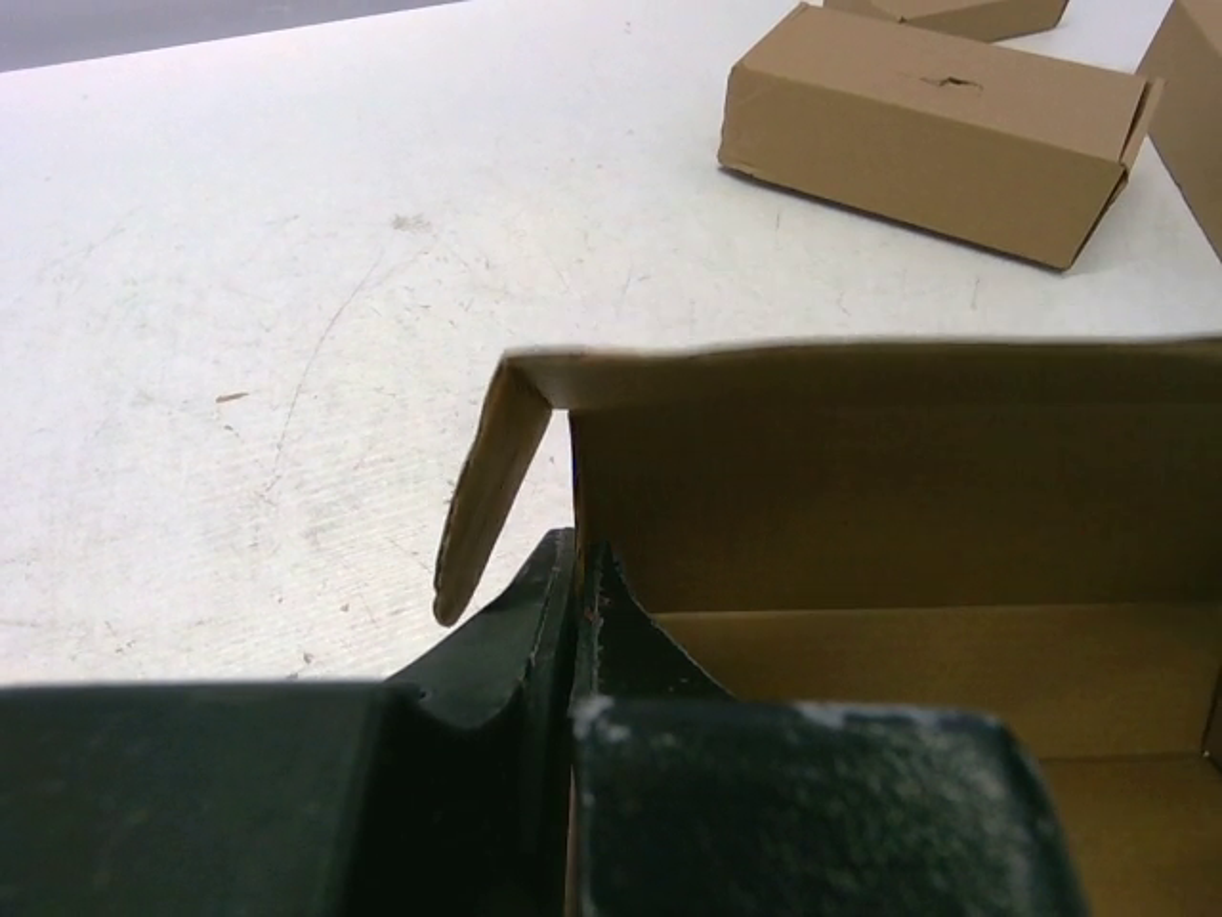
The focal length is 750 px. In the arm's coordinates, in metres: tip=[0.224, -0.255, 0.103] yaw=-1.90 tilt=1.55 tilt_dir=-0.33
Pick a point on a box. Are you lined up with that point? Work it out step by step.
Box: at (986, 144)
Spot straight below the gripper: (592, 721)
Offset right in the picture ≈ 0.166 m
Offset up in the picture ≈ 0.232 m
Picture right, in the arm's axes = (cos(yaw), sin(yaw)) = (cos(-1.90), sin(-1.90)) = (-0.323, -0.946)
Picture up, in the arm's axes = (-sin(yaw), cos(yaw)) = (0.946, -0.323)
Move = offset right × picture right + offset up × picture up = 0.166 × (-0.323, -0.946) + 0.232 × (0.946, -0.323) = (0.166, -0.232) m
New position = tip + move = (0.224, -0.255) + (0.166, -0.232) = (0.390, -0.487) m
Distance to move = √(0.166² + (-0.232)²) = 0.285 m
Lined up (within 0.02 m)? 0.285 ≥ 0.02, so no
